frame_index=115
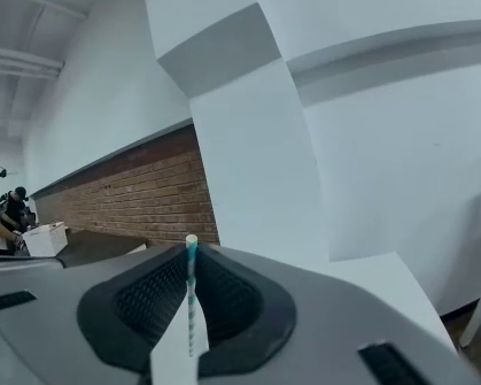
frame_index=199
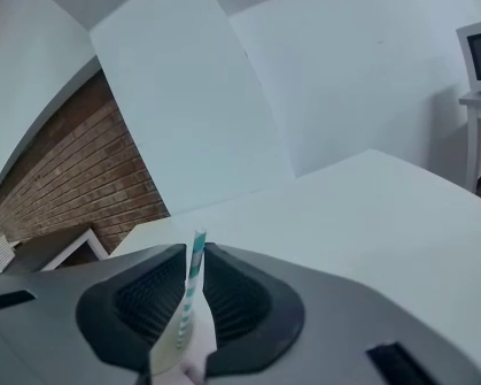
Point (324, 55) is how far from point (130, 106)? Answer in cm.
68.0 centimeters.
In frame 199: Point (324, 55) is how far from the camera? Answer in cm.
49.1 centimeters.
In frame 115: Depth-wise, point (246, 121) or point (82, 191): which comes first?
Point (246, 121).
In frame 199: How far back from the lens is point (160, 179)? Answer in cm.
49.4 centimeters.
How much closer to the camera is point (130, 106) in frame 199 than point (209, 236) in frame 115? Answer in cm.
57.3 centimeters.
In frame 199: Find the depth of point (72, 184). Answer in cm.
70.7 centimeters.
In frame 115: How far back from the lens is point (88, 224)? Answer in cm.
144.1 centimeters.
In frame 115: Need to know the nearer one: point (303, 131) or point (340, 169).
Point (303, 131).
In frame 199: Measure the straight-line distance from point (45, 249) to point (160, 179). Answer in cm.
98.7 centimeters.
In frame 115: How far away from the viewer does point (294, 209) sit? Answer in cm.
60.2 centimeters.
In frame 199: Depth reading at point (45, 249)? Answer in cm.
62.9 centimeters.
